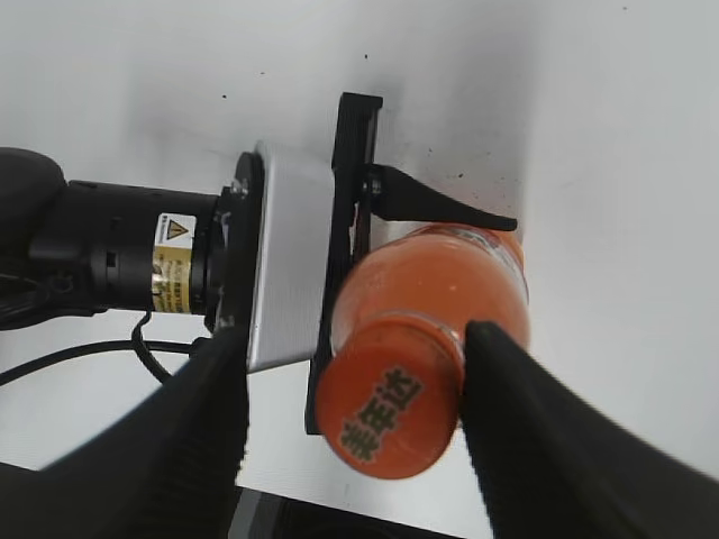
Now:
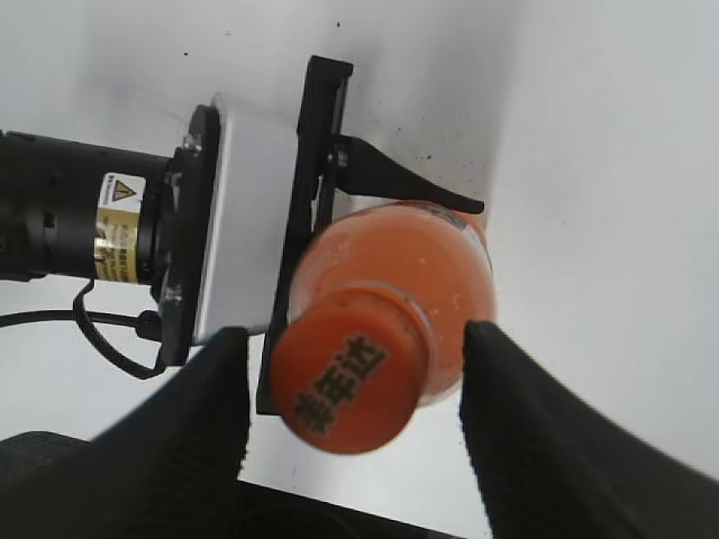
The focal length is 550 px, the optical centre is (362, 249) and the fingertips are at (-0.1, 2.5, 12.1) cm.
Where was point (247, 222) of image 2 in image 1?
[292, 257]
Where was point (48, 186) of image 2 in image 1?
[110, 229]
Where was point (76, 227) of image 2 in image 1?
[135, 265]
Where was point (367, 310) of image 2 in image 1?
[403, 342]
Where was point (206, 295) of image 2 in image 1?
[257, 326]
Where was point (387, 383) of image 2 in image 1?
[427, 411]
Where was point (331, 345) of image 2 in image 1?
[372, 377]
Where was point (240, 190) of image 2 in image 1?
[285, 227]
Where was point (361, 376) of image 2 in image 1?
[401, 407]
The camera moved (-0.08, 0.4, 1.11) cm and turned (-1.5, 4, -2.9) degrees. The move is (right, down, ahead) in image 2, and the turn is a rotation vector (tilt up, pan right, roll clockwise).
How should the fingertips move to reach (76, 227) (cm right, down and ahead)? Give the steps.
Match in image 1: (135, 265)
Lens distortion: small, but the parallax is too slight for a reliable depth
Estimated depth ≈ 21.0 cm
Right of the camera = (x - centre x) · depth / focal length = (76 - 362) · 21.0 / 550 = -10.9 cm
Down from the camera = (y - centre y) · depth / focal length = (227 - 249) · 21.0 / 550 = -0.8 cm
From the fingertips = (right, down, depth) - fingertips = (-10.9, -0.8, 21.0) - (-0.1, 2.5, 12.1) = (-10.8, -3.3, 8.9) cm
Between the fingers? no
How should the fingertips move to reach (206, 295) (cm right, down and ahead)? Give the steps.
Match in image 1: (257, 326)
Lens distortion: small, but the parallax is too slight for a reliable depth
Estimated depth ≈ 15.8 cm
Right of the camera = (x - centre x) · depth / focal length = (206 - 362) · 15.8 / 550 = -4.5 cm
Down from the camera = (y - centre y) · depth / focal length = (295 - 249) · 15.8 / 550 = 1.3 cm
From the fingertips = (right, down, depth) - fingertips = (-4.5, 1.3, 15.8) - (-0.1, 2.5, 12.1) = (-4.4, -1.2, 3.7) cm
Between the fingers? no
